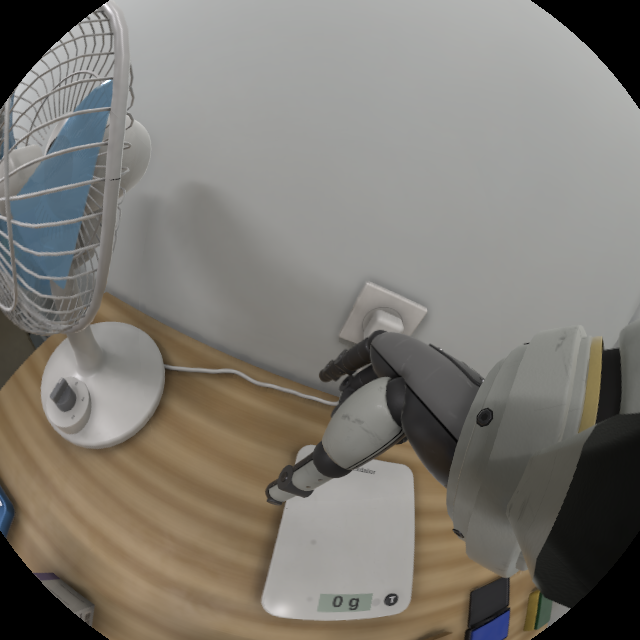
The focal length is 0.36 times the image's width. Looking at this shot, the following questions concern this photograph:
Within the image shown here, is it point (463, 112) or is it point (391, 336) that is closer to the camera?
point (391, 336)

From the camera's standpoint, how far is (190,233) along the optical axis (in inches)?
9.88

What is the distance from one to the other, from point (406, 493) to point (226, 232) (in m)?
0.403

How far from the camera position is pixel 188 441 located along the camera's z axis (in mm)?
215

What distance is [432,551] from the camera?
17.1 centimetres

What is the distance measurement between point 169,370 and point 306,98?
37.4 cm

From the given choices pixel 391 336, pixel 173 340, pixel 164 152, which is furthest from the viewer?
pixel 173 340

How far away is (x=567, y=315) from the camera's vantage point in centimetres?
21.6

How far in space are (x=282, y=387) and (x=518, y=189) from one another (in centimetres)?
40.4

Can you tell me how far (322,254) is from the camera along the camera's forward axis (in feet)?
0.807

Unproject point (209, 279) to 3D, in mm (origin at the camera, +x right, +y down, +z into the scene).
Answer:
(-150, -55, 285)

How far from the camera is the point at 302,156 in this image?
0.623 feet

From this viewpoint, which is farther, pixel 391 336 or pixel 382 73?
pixel 382 73

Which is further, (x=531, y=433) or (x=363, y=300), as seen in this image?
(x=363, y=300)

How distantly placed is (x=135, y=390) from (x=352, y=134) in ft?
1.215

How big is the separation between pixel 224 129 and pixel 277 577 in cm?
46.0

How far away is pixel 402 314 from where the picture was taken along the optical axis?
0.261 m

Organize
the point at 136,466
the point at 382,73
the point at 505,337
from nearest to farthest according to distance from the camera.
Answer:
the point at 382,73 < the point at 136,466 < the point at 505,337

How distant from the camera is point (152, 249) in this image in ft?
0.886

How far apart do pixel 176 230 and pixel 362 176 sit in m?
0.240

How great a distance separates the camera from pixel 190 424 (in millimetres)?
233

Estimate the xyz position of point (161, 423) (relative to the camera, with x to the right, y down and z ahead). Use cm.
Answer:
(-19.3, 12.6, 21.5)

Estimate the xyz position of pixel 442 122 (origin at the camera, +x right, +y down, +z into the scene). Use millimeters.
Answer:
(120, -194, 144)
